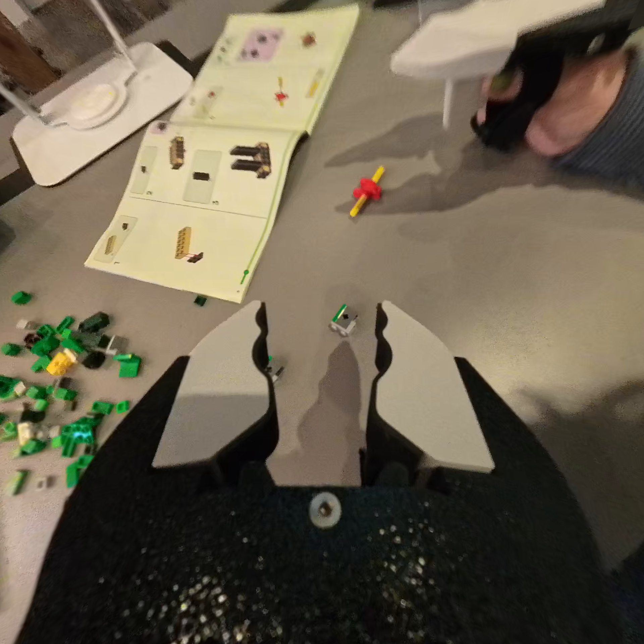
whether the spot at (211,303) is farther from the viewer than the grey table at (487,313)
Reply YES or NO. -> YES
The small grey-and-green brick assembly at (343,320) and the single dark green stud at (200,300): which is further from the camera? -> the single dark green stud
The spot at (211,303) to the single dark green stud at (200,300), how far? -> about 0.3 inches
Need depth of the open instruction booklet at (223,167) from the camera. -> about 10.4 inches
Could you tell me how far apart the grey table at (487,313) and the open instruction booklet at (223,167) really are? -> about 10.5 inches
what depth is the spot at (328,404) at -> about 7.4 inches
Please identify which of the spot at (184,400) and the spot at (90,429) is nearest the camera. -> the spot at (184,400)
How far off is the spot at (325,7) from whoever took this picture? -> about 13.6 inches
